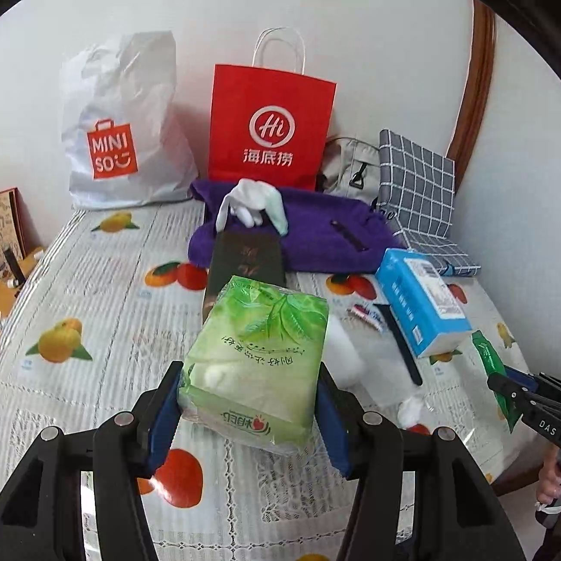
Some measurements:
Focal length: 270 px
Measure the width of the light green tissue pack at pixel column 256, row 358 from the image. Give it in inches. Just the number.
2.0
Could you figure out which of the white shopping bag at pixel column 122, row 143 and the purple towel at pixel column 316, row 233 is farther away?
purple towel
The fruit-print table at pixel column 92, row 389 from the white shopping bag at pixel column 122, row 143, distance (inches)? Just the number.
13.9
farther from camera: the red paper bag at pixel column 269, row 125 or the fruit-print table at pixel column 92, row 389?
red paper bag
